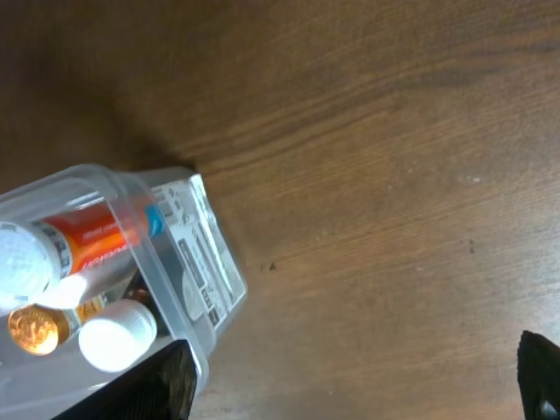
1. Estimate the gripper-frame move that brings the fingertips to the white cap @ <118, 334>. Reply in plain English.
Shift 10.6 cm to the left, 5.7 cm down and 7.3 cm forward.
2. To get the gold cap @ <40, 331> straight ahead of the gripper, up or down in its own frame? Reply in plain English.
To aim directly at the gold cap @ <40, 331>, the end effector must shift, in its own frame, down.
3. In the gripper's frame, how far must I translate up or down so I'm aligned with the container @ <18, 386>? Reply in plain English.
The gripper's vertical error to the container @ <18, 386>, expressed in its own frame, is 22.4 cm down.
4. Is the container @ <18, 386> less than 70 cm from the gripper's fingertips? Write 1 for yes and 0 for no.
1
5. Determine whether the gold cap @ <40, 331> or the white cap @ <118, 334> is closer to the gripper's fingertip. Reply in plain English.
closer: the white cap
